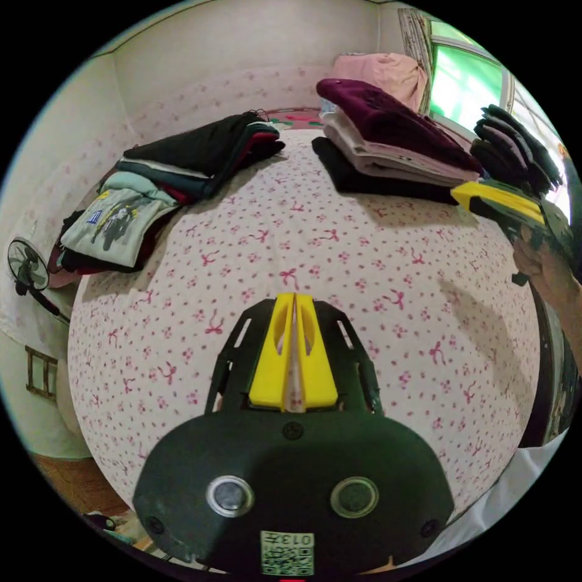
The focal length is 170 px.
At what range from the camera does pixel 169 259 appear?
279 mm

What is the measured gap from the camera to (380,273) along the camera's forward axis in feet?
0.793

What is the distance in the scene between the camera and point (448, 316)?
0.203 meters

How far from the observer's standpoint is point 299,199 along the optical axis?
328mm

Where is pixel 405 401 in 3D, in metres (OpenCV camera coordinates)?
(0.143, 0.137, 0.160)

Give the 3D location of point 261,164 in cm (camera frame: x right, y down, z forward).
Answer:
(-8.7, -36.7, 42.1)

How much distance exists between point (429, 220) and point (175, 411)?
0.584 metres

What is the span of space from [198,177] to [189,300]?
10.75 inches

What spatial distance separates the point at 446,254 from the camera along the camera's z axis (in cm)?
25.5

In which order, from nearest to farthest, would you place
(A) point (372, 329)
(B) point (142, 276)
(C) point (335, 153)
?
1. (A) point (372, 329)
2. (B) point (142, 276)
3. (C) point (335, 153)

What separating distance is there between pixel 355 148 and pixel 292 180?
17.0 centimetres

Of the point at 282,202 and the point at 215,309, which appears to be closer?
the point at 215,309

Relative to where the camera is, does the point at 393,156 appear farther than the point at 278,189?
No

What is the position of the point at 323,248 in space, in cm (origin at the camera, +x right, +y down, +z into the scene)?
(5.1, -6.8, 26.7)

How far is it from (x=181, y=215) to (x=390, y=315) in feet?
1.502

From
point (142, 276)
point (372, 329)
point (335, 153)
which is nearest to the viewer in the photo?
point (372, 329)

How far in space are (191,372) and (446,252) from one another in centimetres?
48.5

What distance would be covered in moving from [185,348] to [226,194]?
341 mm

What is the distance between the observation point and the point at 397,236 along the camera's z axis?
274 mm

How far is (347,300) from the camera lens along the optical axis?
22.6 cm

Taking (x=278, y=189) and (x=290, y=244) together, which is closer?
(x=290, y=244)

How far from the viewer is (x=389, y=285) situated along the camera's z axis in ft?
0.762

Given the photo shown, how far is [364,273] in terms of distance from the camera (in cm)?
24.3
